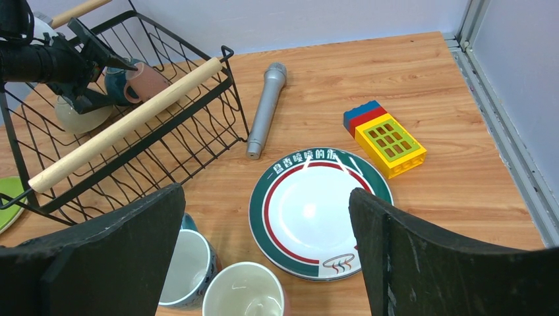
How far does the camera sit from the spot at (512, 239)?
0.357 m
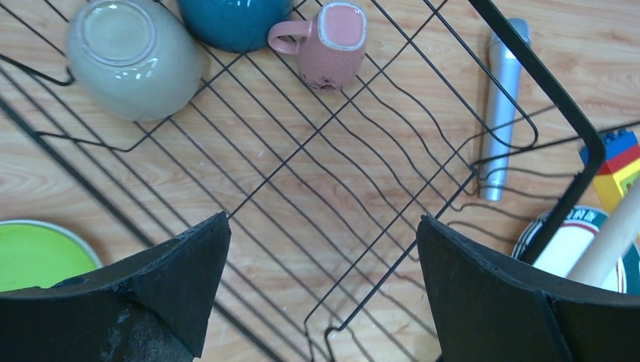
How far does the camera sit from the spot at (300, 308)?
0.365 m
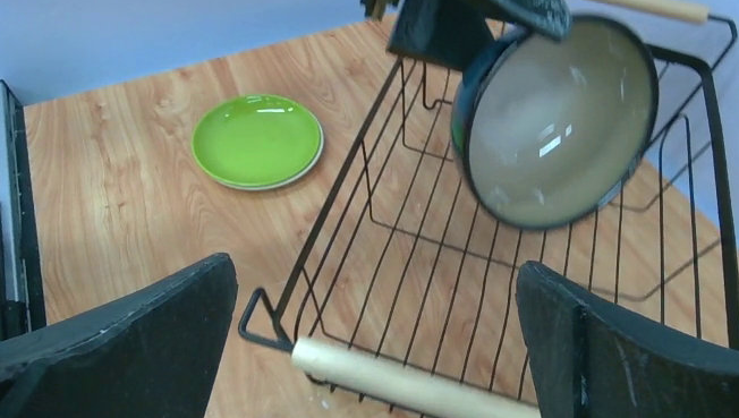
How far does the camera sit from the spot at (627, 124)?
0.285 m
